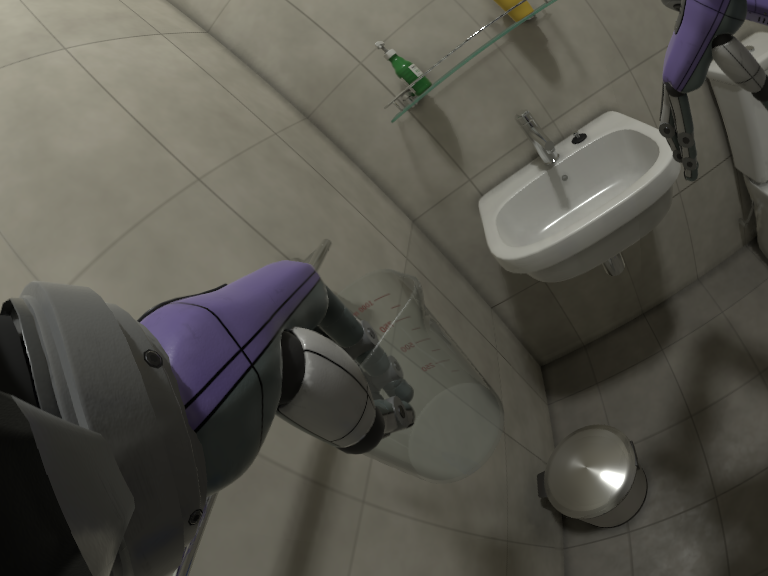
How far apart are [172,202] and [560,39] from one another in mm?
936

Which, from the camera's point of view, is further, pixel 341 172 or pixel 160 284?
pixel 341 172

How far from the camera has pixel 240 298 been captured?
81mm

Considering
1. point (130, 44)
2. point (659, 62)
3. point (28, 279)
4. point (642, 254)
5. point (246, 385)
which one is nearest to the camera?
point (246, 385)

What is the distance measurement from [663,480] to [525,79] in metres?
1.249

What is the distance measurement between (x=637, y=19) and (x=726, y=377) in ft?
3.710

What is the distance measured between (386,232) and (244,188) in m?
0.403

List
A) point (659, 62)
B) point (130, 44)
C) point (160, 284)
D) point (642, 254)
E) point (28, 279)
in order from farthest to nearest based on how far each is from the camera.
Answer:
point (642, 254) → point (659, 62) → point (130, 44) → point (160, 284) → point (28, 279)

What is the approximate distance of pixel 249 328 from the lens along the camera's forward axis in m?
0.073

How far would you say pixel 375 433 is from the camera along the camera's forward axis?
0.111 metres

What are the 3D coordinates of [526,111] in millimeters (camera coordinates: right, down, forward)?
(314, -389, 604)

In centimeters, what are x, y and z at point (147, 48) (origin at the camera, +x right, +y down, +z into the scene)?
(-53.1, -53.8, 45.8)

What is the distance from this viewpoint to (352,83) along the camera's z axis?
2.494 feet

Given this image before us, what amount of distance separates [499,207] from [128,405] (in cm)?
85.2

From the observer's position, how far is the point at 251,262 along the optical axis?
459 millimetres

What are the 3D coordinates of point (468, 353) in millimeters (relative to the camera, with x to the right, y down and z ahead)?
(225, 175, 843)

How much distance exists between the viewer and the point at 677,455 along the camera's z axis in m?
0.641

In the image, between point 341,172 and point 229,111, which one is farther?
point 341,172

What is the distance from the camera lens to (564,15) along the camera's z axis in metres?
0.539

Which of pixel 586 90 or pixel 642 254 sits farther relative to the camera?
pixel 642 254

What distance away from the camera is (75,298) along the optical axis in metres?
0.038

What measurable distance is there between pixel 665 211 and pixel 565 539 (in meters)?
1.020

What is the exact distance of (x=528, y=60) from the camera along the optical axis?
2.115 feet
